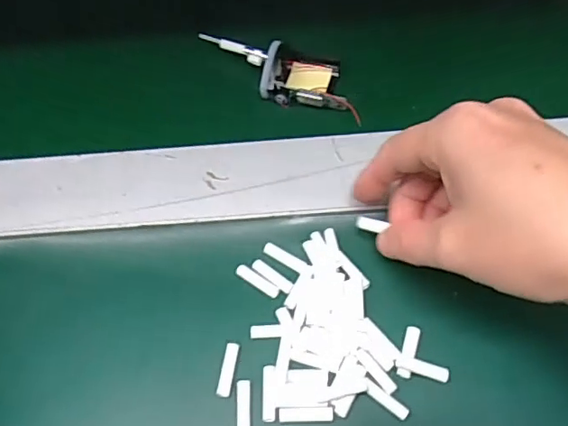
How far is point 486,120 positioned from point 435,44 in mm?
510

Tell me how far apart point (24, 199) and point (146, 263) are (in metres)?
0.083

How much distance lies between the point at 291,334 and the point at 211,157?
11.3cm

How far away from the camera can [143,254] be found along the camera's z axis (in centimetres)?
27.7

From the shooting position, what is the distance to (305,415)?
23.3 centimetres

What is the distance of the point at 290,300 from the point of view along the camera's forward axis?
259mm

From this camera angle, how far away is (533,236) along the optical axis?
6.98 inches

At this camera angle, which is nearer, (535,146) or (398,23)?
(535,146)

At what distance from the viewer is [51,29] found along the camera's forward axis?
1.485ft

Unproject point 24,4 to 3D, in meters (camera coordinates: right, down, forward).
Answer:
(-0.204, -0.164, 0.431)

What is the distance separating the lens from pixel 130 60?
0.504 metres

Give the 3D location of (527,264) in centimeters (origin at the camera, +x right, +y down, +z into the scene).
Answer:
(8.0, 1.7, 18.0)

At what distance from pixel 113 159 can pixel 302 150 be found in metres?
0.106

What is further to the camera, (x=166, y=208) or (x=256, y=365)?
(x=166, y=208)

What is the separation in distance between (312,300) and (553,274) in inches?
4.41

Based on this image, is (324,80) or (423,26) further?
(423,26)

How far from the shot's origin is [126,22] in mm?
498

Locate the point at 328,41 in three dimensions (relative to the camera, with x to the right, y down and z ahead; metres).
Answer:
(0.056, -0.215, 0.685)

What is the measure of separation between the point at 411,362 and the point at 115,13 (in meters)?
0.406

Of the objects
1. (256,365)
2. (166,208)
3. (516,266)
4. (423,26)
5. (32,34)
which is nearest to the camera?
(516,266)

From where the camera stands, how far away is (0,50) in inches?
16.45

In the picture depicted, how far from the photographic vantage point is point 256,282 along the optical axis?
0.867ft

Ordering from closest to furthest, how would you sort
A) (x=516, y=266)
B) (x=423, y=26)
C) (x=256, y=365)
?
(x=516, y=266)
(x=256, y=365)
(x=423, y=26)
